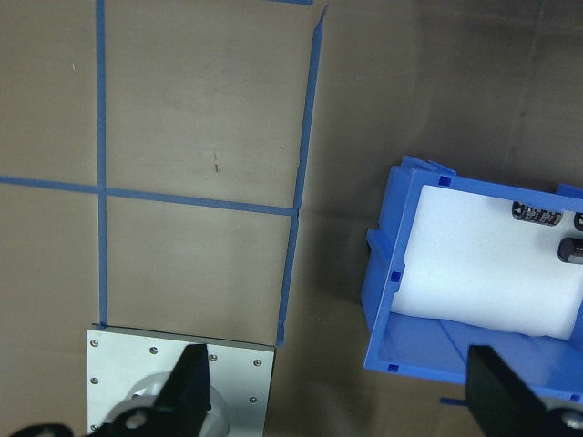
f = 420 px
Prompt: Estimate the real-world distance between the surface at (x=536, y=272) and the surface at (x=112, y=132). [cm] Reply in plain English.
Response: That's roughly 53.3 cm.

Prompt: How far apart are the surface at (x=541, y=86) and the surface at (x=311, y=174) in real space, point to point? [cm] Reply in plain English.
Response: About 27.4 cm, straight-line.

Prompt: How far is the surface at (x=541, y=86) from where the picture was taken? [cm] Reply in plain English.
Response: Roughly 46.7 cm.

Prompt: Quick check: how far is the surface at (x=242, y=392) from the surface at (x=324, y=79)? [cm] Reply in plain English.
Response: Looks like 42.5 cm.

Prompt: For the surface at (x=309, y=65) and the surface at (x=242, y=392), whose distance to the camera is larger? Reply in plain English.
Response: The surface at (x=242, y=392) is further.

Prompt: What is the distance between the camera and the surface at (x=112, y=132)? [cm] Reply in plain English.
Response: Close to 49.5 cm.

